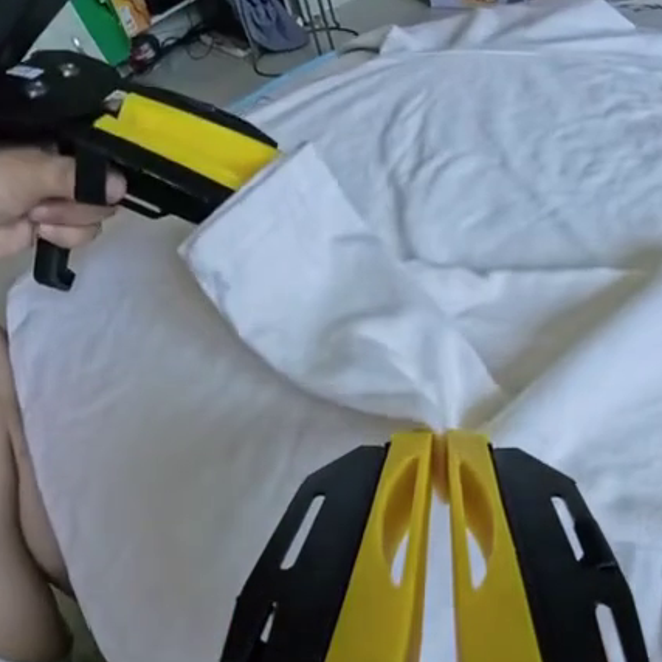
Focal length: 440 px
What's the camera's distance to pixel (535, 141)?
~399 mm.
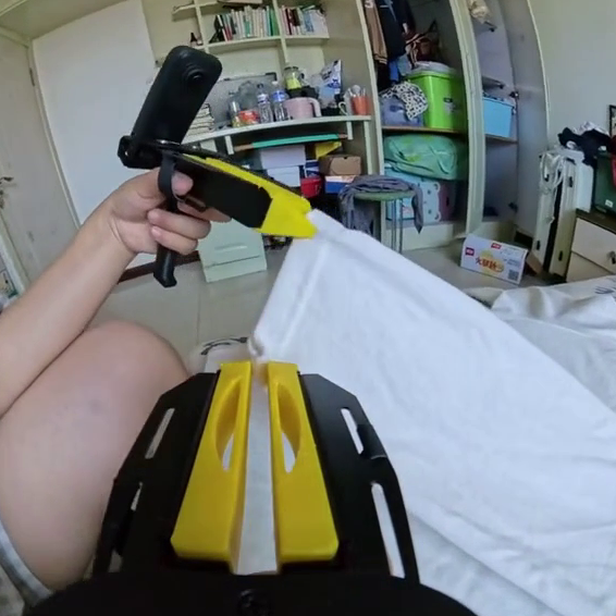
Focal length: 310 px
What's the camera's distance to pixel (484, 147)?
~2359 mm.
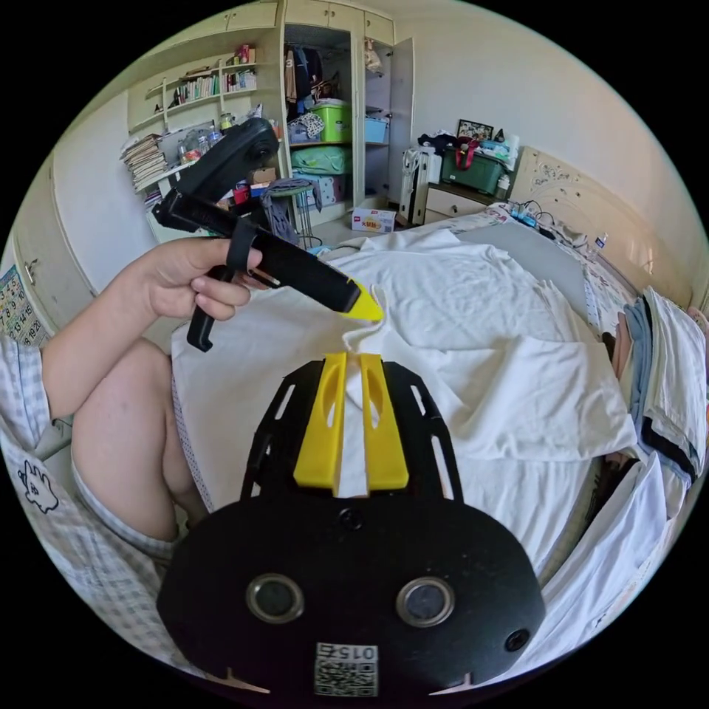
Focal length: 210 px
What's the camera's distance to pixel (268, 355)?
~324 mm.
